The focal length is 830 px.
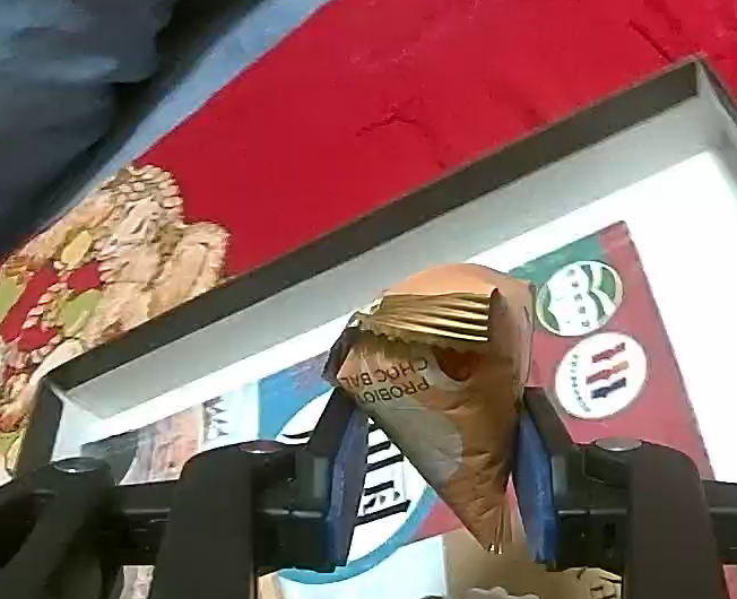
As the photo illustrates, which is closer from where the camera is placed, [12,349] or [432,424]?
[432,424]

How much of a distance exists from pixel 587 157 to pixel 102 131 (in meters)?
0.484

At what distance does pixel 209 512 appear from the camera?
86 mm

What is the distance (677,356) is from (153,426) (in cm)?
22.6

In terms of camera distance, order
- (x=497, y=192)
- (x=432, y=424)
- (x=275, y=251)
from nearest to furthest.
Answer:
(x=432, y=424) → (x=497, y=192) → (x=275, y=251)

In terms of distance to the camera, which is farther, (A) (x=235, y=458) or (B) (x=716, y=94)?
(B) (x=716, y=94)

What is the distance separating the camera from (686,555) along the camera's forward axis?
0.235ft

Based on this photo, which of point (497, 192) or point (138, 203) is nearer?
point (497, 192)

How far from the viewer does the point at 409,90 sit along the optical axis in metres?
0.432

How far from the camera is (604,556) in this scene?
3.74 inches

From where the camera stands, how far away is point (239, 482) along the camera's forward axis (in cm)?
9.4

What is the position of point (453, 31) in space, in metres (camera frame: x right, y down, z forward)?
(0.046, -0.147, 0.447)

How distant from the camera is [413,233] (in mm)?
317

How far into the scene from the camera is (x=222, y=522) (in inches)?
3.30

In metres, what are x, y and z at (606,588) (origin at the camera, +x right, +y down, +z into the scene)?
(0.061, 0.077, 0.208)

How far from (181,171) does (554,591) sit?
0.383 m

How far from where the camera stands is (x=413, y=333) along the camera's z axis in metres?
0.123

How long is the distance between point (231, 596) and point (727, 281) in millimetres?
219

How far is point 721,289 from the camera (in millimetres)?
248

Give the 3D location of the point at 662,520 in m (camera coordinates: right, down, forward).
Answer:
(0.029, 0.023, 0.079)

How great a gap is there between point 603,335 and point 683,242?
4.2cm

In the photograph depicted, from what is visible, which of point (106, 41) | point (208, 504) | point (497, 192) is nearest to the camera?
point (208, 504)

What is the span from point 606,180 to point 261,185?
22.0 centimetres
